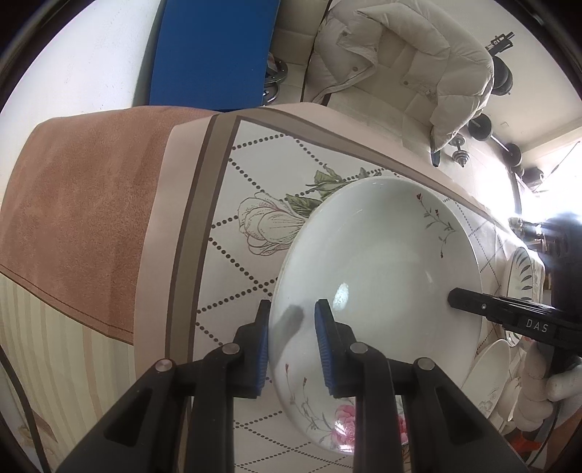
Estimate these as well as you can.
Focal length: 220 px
Input: Of the point at column 463, row 171 and the point at column 396, row 279, is the latter farther from the camera? Answer yes or no.
Output: No
Input: Find the distance between the point at column 385, row 121 and the camera. In mm, please.
Output: Approximately 599 millimetres
Input: What's the depth to the point at column 441, row 164? In mm, please.
Output: Approximately 1193 millimetres
Input: Checking: how far is the point at column 117, row 184 from my camera right now? In mm, please.
Output: Approximately 151 millimetres
Input: Looking at this photo, what's the depth of the point at column 448, row 106? In mm, please.
Output: Approximately 474 millimetres
Input: Camera-to-point at column 133, row 301 range? In mm, please.
Output: Approximately 148 millimetres
Input: The point at column 117, row 184 to the point at column 385, row 121, how far? In mm, please.
Output: Approximately 734 millimetres
